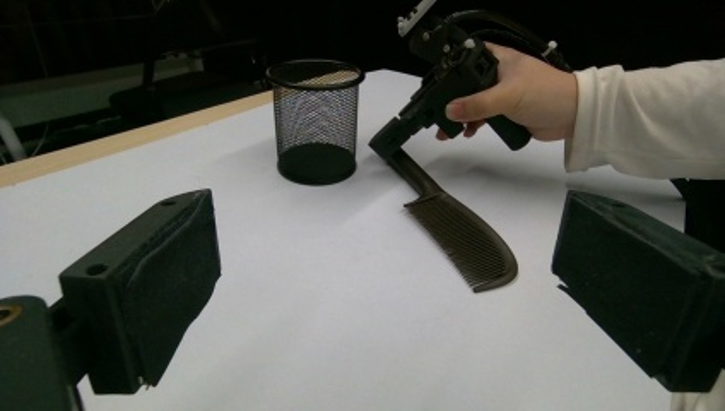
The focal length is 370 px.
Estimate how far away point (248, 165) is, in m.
0.39
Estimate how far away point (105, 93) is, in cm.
147.4
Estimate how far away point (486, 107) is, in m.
0.31
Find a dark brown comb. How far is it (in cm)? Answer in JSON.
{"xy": [474, 245], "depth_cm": 29.5}
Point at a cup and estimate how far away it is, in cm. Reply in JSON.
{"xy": [318, 134], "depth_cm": 33.6}
